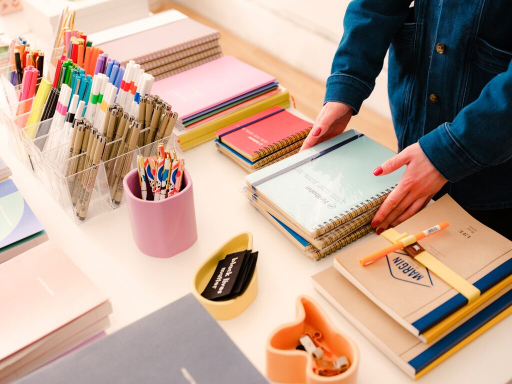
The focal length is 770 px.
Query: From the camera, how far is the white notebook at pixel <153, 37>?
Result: 145.1 cm
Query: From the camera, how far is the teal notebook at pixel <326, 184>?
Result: 107.7 cm
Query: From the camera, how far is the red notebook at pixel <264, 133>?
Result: 122.5 cm
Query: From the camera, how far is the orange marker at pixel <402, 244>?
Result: 98.4 cm
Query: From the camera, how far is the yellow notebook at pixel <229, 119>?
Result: 129.1 cm
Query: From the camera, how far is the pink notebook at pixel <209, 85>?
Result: 133.8 cm
